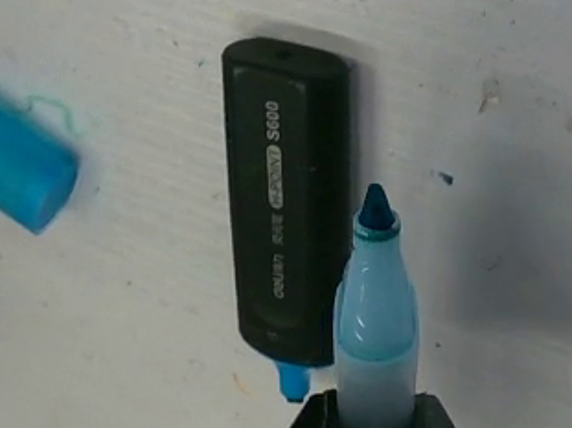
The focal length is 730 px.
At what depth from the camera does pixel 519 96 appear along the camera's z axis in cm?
11.9

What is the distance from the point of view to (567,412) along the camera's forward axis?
15.9 centimetres

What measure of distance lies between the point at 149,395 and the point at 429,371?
0.114 metres

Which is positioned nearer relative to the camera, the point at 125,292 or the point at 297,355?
the point at 297,355

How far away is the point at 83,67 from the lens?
0.546ft

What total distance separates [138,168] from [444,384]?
91 millimetres

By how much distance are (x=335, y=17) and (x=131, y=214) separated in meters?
0.087

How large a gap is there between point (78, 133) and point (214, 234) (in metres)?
0.040

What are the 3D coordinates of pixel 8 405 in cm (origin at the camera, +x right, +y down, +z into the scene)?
(-11.7, 8.1, 31.7)

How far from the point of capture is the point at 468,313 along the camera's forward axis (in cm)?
15.5

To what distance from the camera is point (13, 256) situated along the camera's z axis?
23.3 cm

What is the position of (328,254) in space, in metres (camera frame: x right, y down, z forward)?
(0.009, 0.008, 0.150)

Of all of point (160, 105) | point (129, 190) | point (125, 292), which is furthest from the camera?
point (125, 292)

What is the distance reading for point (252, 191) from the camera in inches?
5.73

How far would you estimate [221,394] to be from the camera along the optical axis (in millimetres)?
227

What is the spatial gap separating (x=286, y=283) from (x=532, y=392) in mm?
63

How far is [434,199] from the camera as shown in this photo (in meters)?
0.141

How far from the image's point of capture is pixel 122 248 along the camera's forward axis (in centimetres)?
20.3

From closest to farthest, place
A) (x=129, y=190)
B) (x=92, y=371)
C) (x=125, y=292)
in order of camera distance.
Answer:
(x=129, y=190)
(x=125, y=292)
(x=92, y=371)

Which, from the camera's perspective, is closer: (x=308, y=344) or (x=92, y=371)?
(x=308, y=344)

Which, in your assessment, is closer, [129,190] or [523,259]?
[523,259]

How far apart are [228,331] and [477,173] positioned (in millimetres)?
97

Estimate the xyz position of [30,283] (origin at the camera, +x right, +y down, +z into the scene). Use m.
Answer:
(-0.080, 0.023, 0.240)
